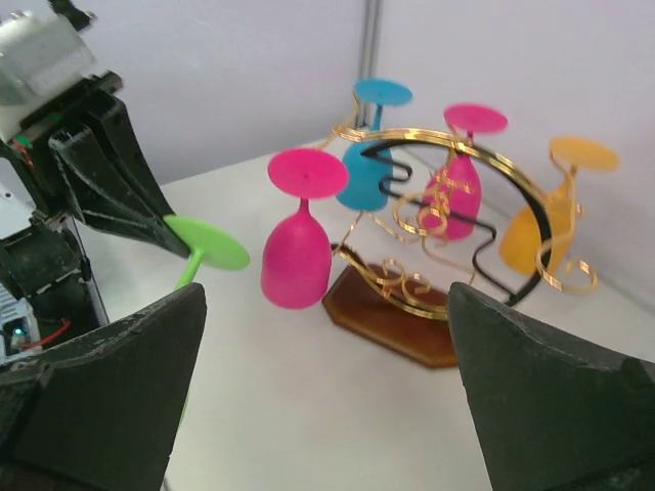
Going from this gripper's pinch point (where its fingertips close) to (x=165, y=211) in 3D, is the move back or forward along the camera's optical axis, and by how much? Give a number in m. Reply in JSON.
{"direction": "forward", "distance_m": 0.140}

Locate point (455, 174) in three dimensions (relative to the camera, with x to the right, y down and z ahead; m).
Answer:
(0.161, -0.091, 0.512)

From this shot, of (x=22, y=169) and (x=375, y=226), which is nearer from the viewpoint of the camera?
(x=22, y=169)

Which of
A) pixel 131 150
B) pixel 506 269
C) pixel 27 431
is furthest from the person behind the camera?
pixel 506 269

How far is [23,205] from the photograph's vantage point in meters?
0.466

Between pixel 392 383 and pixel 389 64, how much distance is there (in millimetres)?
752

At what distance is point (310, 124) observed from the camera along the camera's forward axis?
1.011 meters

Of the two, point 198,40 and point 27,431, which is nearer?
point 27,431

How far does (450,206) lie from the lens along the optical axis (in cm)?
51.2

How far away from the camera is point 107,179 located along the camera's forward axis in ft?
0.826

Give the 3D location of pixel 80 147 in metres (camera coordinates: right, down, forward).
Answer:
(-0.145, -0.057, 0.229)

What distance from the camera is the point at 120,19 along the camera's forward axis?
661mm

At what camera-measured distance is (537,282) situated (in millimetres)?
453

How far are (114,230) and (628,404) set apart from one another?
0.322m

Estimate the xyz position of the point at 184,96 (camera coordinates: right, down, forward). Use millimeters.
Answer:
(-292, -297, 794)

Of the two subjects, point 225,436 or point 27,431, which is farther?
point 225,436

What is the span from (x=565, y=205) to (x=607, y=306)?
10.42 inches

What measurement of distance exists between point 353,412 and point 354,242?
307 millimetres

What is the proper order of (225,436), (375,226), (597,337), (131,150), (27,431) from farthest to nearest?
(375,226)
(597,337)
(225,436)
(131,150)
(27,431)

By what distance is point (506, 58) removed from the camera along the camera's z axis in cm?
71.1

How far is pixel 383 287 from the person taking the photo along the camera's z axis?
1.923 ft

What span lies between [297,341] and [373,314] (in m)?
0.116

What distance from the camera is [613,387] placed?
0.209 feet

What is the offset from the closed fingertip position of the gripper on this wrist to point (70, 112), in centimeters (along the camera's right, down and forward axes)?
(-14.9, -9.4, 8.0)

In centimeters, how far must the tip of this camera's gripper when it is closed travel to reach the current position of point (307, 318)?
44.4

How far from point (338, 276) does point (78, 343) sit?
0.557m

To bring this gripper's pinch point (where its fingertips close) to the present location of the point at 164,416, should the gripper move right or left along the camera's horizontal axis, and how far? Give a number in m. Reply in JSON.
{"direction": "left", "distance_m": 0.045}
